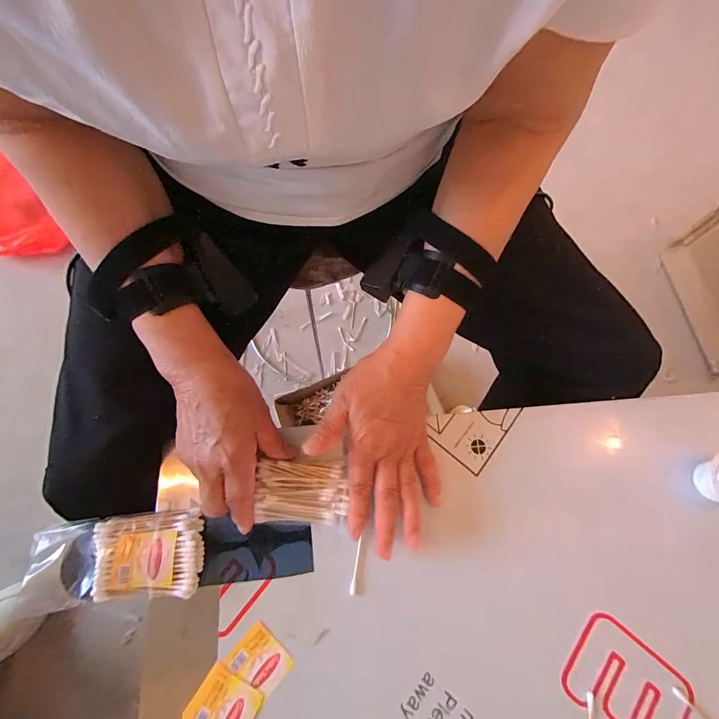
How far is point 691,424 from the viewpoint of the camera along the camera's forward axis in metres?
0.344

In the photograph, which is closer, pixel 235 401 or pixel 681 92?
pixel 235 401

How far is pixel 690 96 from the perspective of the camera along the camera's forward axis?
132.8 centimetres

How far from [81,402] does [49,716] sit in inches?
25.51

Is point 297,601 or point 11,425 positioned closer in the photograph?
point 297,601

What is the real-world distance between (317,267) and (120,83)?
0.265 metres

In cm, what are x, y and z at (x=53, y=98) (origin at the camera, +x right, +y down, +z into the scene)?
(-14.6, -12.4, 16.8)

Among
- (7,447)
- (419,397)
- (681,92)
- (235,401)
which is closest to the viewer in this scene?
(235,401)

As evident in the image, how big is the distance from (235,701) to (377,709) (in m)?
0.108

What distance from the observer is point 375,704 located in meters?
0.271

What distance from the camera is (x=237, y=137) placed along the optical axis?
184 millimetres

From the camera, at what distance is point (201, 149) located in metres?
0.188

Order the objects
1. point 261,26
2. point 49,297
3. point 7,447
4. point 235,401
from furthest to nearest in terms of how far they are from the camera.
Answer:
1. point 49,297
2. point 7,447
3. point 235,401
4. point 261,26

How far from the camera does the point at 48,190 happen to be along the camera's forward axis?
240 millimetres

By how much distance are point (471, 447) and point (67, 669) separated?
31.96 inches

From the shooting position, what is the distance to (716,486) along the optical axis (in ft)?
1.011

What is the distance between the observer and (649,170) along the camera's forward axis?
4.491 feet

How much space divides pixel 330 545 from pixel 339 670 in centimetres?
8.8

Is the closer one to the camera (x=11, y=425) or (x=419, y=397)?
(x=419, y=397)

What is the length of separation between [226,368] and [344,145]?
18.0 cm

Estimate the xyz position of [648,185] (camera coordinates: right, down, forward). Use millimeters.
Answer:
(1107, -666, 1356)

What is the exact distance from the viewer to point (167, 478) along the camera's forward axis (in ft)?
1.039

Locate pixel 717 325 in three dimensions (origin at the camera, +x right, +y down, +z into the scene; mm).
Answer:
(864, -82, 854)
